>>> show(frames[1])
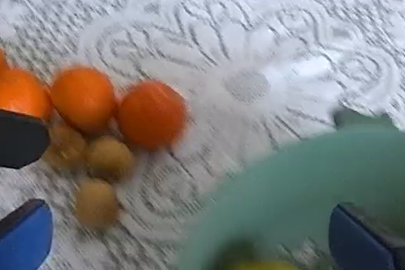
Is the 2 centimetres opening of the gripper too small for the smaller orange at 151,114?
Yes
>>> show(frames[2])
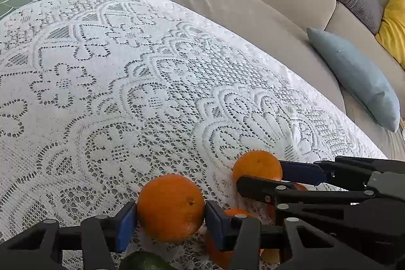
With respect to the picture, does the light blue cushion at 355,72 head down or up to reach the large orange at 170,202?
Down
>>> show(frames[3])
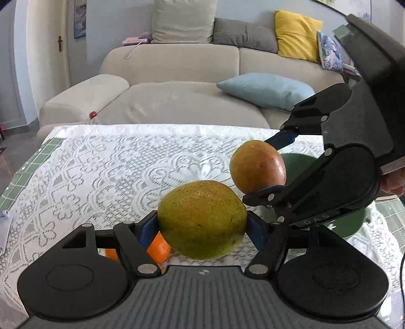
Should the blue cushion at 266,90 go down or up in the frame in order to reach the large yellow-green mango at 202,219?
Down
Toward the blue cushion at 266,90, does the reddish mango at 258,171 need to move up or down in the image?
Up
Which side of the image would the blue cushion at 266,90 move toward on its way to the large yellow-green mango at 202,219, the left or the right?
Left
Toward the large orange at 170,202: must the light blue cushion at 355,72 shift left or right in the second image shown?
Left
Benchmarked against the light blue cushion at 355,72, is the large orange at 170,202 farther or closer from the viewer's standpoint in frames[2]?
Closer
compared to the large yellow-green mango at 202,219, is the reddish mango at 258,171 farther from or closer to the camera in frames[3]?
Farther
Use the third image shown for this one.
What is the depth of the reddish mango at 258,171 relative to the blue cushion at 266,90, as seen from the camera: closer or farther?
Closer
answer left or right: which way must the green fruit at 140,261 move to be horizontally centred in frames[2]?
Right
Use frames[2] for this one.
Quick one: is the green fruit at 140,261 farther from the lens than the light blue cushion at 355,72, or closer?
Closer
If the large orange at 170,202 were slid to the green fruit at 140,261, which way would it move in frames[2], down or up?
Down
